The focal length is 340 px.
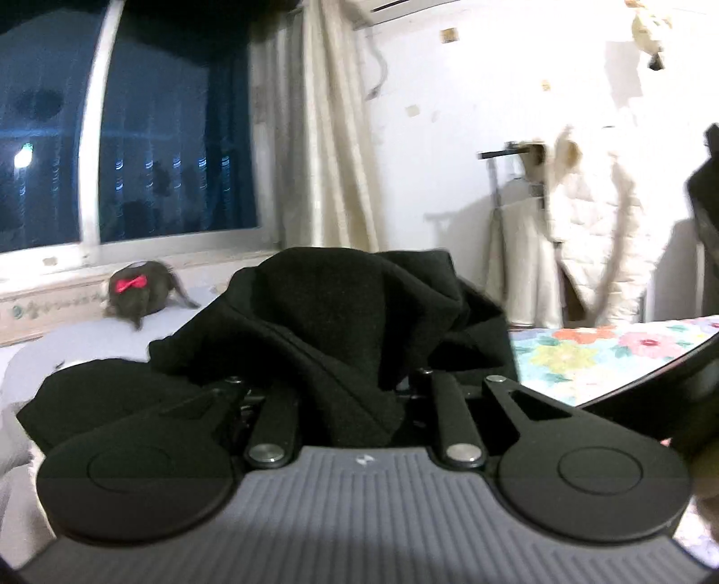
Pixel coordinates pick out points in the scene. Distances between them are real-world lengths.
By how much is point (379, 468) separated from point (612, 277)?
104.3 centimetres

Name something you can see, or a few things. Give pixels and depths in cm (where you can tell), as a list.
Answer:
- red bow (132, 283)
- white padded coat (588, 225): 86.9 cm
- black garment (355, 324)

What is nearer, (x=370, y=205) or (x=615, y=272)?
(x=615, y=272)

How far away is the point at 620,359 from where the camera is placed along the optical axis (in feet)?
1.72

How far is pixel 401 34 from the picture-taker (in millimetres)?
1444

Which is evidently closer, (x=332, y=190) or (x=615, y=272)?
(x=615, y=272)

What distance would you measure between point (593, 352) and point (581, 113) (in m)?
1.12

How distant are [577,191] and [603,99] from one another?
25.44 inches

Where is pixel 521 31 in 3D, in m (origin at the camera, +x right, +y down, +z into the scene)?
(0.756, -1.215, 1.118)

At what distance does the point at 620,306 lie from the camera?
2.437 ft

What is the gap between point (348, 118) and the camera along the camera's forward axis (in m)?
1.35

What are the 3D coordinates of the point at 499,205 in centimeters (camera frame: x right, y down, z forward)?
(51.7, -30.9, 117.4)

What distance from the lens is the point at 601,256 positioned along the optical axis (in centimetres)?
84.2

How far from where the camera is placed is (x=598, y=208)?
841 mm

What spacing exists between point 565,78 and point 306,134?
3.864ft

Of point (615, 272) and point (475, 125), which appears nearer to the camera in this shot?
point (615, 272)

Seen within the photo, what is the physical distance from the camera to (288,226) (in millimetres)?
1349

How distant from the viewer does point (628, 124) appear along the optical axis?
969mm
